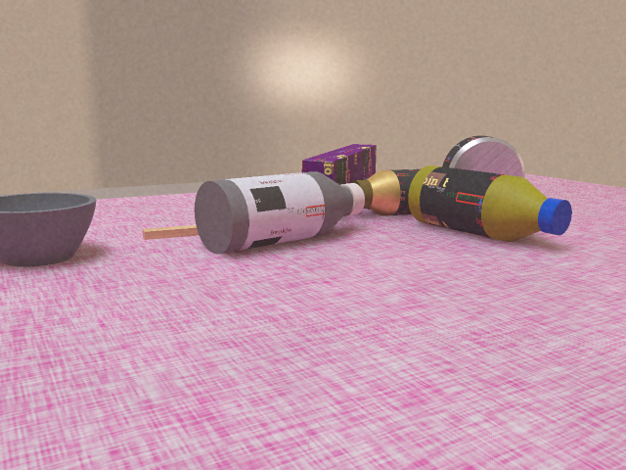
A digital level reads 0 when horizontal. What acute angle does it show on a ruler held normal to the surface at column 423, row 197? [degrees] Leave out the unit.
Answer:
4
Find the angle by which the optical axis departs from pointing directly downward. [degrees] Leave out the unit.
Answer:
77
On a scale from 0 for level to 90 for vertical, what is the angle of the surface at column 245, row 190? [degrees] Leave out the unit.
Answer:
38
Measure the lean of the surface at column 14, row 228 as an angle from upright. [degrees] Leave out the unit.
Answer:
18
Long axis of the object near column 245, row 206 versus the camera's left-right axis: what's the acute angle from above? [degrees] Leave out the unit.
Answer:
40
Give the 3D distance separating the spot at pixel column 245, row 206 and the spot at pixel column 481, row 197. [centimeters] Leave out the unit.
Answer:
21
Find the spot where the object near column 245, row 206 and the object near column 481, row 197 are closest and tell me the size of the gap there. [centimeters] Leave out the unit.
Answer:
5
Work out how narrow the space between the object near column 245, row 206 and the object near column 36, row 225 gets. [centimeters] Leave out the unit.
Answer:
8
